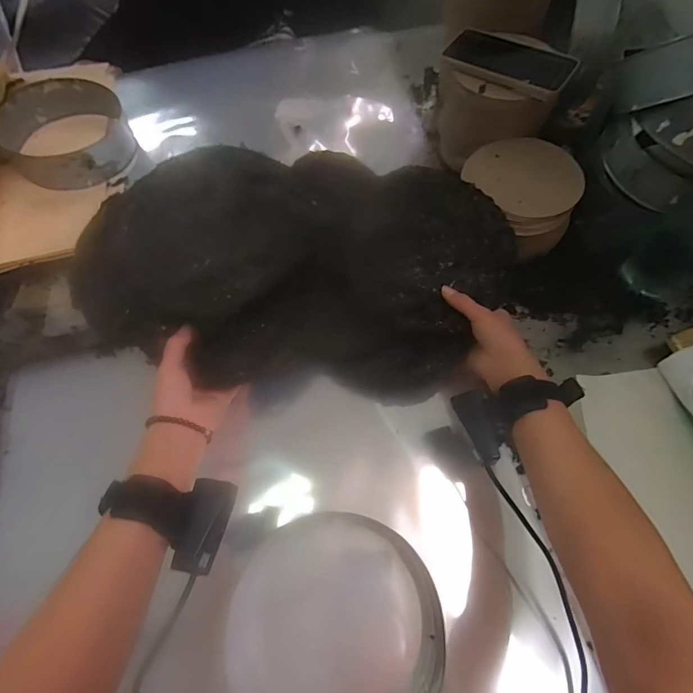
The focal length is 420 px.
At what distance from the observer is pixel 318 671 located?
0.406 metres

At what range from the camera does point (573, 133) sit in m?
0.688

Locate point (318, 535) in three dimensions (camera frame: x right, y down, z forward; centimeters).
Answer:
(-2.9, 20.0, 44.3)

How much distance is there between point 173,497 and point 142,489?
2.5 centimetres

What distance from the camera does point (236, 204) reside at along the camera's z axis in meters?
0.444

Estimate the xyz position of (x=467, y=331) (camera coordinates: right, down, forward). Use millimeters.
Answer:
(134, -17, 461)

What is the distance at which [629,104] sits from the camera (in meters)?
0.477

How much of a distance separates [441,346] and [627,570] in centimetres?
25.6

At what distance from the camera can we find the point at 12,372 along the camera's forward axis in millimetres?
525

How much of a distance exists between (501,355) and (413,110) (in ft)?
1.691

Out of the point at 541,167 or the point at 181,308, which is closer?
the point at 181,308

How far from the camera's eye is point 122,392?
538 mm

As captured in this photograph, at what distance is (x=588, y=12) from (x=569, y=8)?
0.027m

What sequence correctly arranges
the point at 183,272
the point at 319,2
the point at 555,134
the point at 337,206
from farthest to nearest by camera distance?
the point at 319,2, the point at 555,134, the point at 337,206, the point at 183,272

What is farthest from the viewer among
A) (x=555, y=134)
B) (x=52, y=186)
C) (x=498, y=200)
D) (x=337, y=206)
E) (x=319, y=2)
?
(x=319, y=2)

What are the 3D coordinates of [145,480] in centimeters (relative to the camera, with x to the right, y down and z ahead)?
(-16.4, 10.9, 34.0)

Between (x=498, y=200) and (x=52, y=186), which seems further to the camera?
(x=52, y=186)

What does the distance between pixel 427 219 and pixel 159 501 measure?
0.401 meters

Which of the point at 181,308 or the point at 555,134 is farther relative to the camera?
the point at 555,134

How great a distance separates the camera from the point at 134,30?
0.919m

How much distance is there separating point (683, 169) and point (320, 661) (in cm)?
64.1

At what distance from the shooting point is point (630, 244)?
0.550 meters

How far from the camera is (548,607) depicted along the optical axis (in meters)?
0.392
